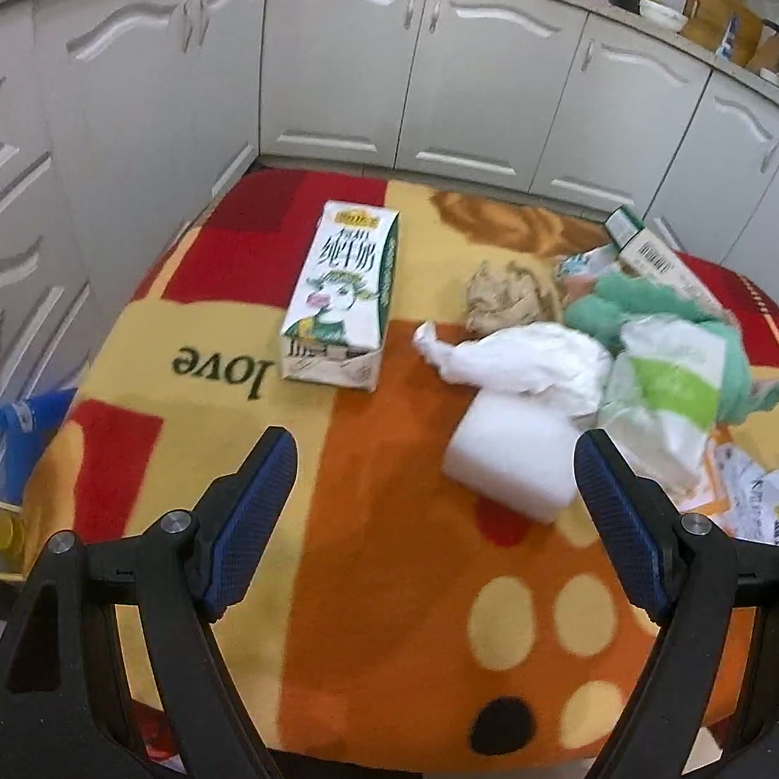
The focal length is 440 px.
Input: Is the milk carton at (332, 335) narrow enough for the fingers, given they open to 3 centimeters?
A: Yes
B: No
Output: B
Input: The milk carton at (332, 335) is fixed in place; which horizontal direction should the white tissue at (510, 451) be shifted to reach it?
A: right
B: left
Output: B
